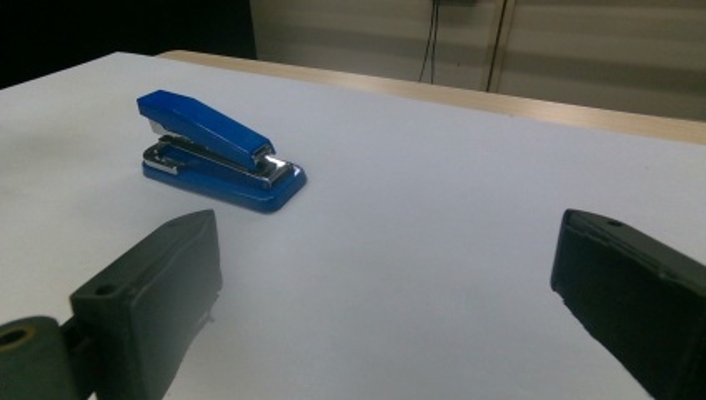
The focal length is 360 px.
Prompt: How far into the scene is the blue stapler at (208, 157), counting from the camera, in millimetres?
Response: About 264 millimetres.

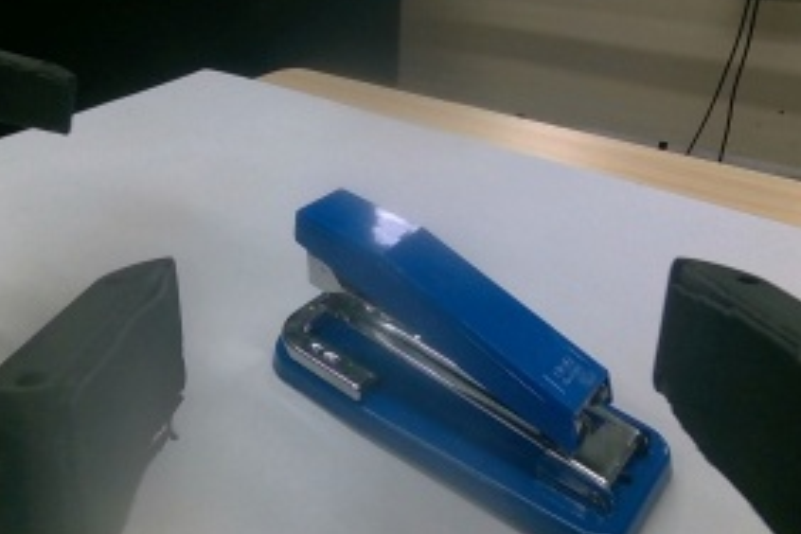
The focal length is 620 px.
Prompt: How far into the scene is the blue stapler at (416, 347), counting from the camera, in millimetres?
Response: About 200 millimetres.

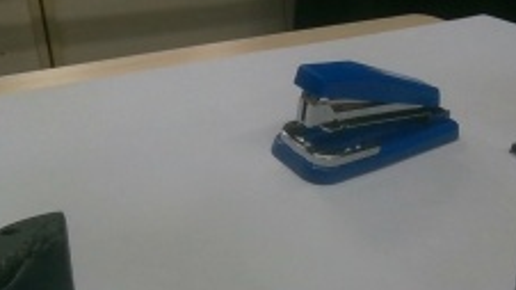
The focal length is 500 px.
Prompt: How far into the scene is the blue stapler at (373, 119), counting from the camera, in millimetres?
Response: About 316 millimetres.

